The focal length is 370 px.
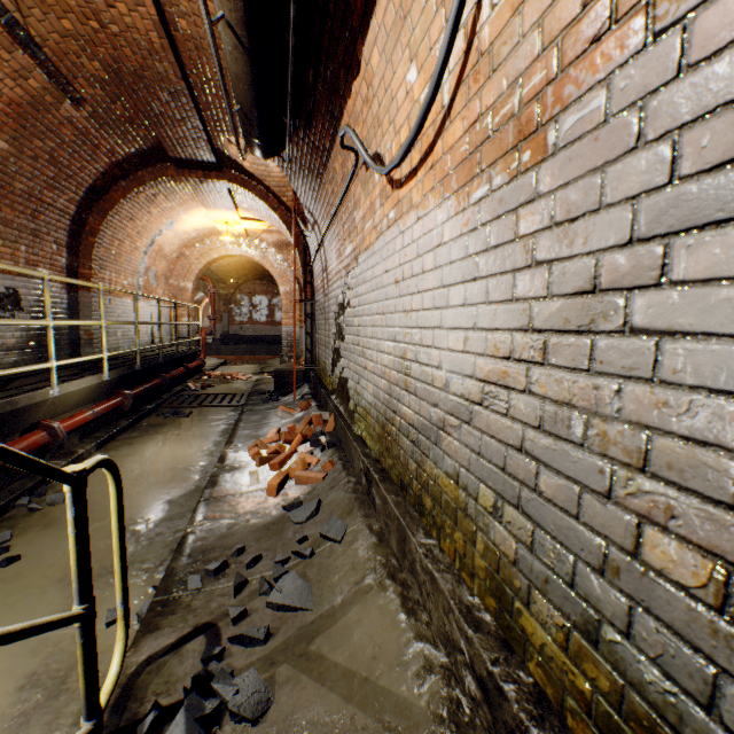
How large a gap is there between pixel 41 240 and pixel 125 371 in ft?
8.25

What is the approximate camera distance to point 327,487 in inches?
120

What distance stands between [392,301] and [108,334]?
8549 millimetres

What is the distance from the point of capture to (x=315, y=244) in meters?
6.58

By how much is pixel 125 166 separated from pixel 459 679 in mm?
8665

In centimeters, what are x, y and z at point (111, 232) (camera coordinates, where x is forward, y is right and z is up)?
(797, -554, 293)

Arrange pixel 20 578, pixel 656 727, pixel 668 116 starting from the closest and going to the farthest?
1. pixel 668 116
2. pixel 656 727
3. pixel 20 578

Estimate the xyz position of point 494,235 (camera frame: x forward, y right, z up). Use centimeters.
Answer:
(124, 43, 44)

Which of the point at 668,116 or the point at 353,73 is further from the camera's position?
the point at 353,73

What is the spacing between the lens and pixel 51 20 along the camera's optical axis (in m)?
3.76

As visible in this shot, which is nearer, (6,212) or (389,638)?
(389,638)

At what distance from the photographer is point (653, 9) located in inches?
27.5

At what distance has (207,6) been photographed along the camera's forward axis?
2107 millimetres

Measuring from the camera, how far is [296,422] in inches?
212

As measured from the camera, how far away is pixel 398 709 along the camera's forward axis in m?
1.28

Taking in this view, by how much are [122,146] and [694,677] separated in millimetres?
8401

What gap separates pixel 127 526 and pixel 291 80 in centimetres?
380

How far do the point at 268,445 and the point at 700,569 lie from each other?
4.52 meters

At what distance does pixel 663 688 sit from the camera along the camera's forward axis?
0.71m

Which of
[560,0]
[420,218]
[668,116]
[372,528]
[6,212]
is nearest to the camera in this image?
[668,116]

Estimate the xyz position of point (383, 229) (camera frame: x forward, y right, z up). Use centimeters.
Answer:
(253, 11, 95)

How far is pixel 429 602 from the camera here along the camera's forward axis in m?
1.58

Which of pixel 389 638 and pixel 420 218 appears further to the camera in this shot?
pixel 420 218
